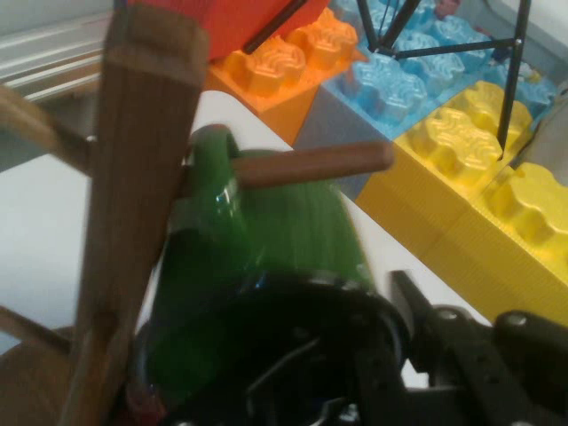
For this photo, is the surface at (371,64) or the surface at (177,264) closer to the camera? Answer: The surface at (177,264).
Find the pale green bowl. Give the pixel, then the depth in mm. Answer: Not in frame.
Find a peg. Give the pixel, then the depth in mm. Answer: (311,164), 146 millimeters
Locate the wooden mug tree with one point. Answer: (132,203)
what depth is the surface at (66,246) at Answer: Approximately 429 millimeters.
